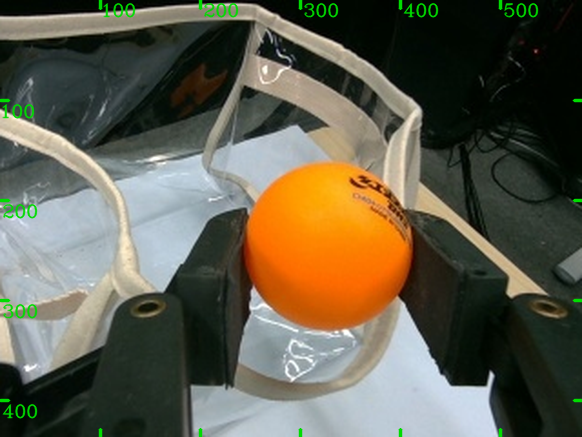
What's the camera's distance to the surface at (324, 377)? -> about 12.0 inches
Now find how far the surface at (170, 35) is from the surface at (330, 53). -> about 4.4 inches
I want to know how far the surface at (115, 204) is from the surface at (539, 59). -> about 74.5 inches
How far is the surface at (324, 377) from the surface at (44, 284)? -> about 9.4 inches
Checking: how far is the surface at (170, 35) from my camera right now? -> about 10.6 inches
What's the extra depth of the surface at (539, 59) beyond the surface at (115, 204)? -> about 56.2 inches
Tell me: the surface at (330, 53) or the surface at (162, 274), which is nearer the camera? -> the surface at (330, 53)
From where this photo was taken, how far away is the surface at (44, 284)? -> about 12.8 inches
